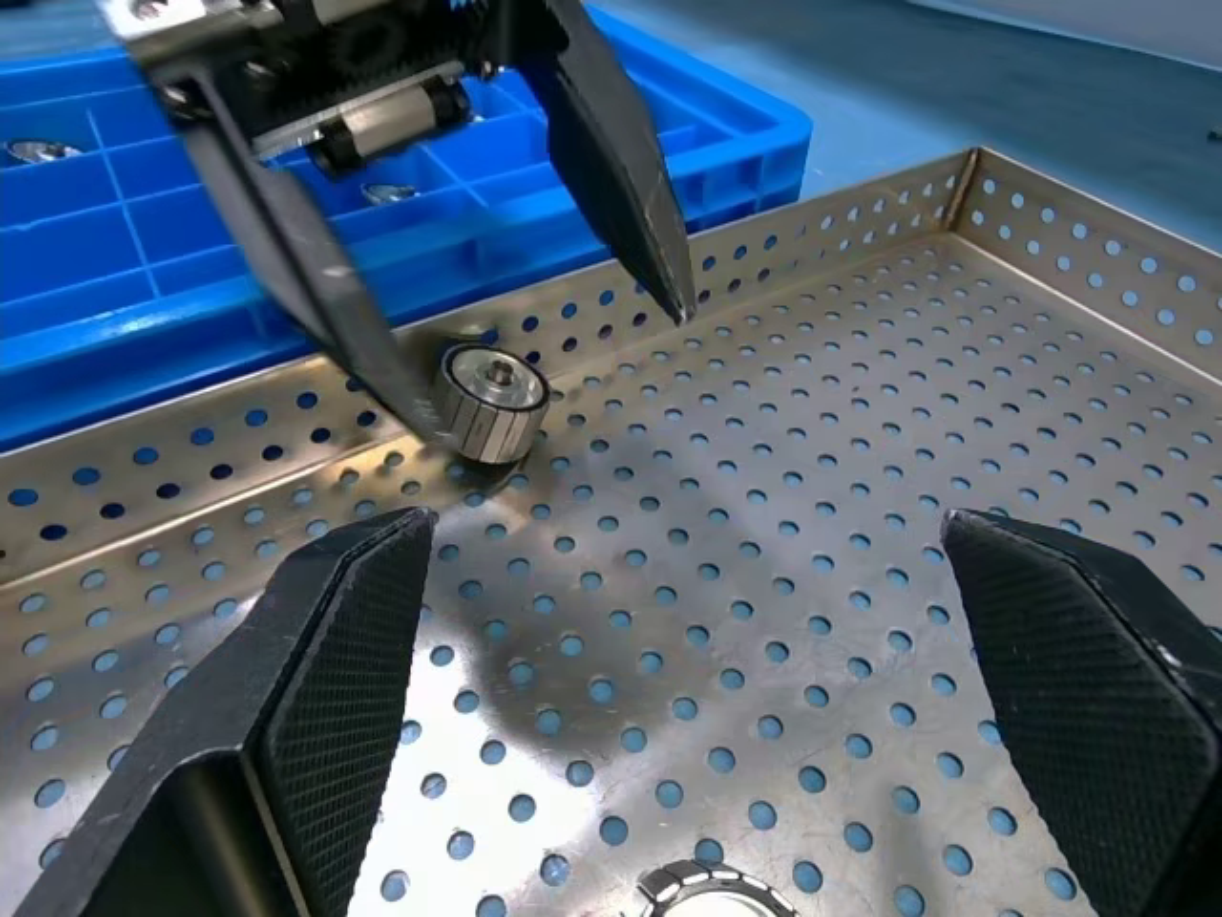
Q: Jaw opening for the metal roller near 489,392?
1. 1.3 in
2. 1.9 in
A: 1
